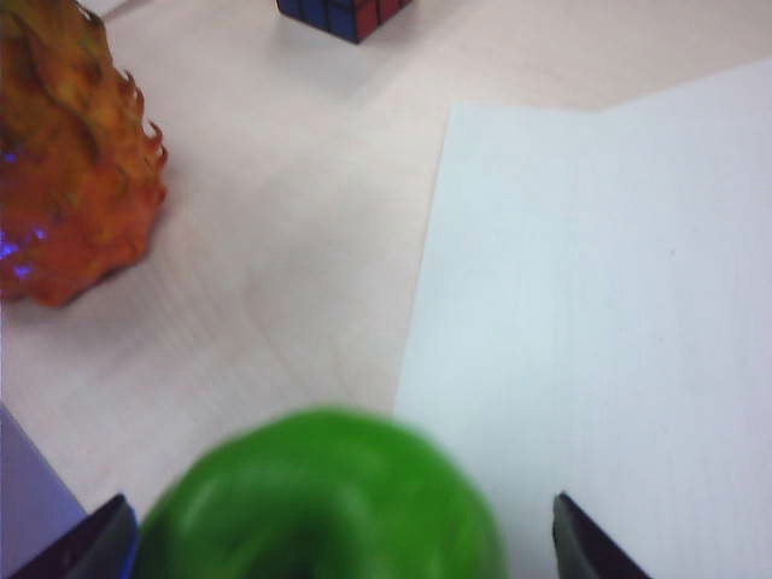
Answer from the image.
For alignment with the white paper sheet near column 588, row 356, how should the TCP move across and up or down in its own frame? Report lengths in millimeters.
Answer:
74 mm right / 37 mm down
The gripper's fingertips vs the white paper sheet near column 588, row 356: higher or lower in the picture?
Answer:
lower
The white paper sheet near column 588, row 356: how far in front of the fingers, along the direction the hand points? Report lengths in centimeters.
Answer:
8.8 cm
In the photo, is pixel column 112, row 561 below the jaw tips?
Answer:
yes
